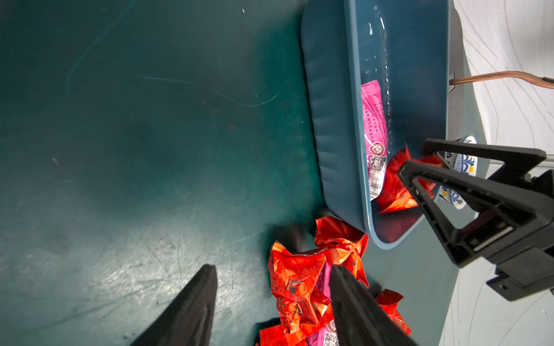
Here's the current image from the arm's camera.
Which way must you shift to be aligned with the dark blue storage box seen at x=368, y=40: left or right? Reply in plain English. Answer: Hmm, right.
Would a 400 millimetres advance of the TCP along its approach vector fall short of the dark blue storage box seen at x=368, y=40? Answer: No.
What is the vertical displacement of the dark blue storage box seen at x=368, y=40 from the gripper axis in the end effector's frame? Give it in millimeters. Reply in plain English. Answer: Move 112 millimetres up.
